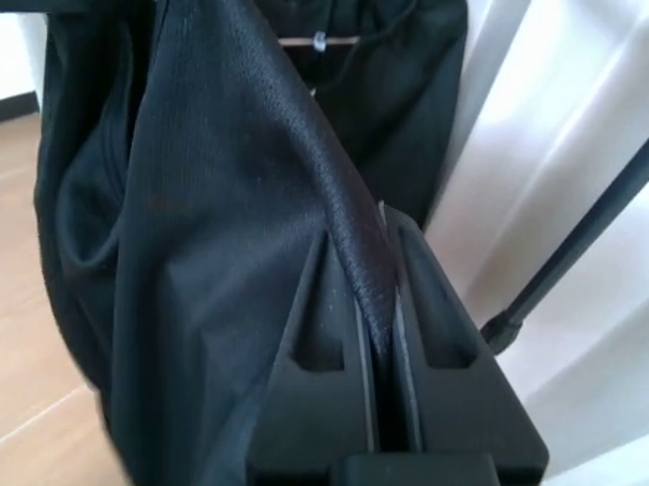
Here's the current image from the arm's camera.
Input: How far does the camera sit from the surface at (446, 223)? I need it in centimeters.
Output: Depth: 73.2 cm.
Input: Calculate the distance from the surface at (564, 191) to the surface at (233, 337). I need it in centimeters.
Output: Best guess: 57.6 cm.
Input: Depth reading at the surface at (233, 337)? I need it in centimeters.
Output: Its depth is about 15.7 cm.
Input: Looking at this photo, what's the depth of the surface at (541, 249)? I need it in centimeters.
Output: The depth is 65.2 cm.
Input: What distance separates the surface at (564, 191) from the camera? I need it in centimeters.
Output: Around 60.8 cm.
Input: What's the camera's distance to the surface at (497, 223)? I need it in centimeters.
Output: About 71.6 cm.
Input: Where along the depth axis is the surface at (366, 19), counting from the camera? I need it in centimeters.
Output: Depth: 52.3 cm.
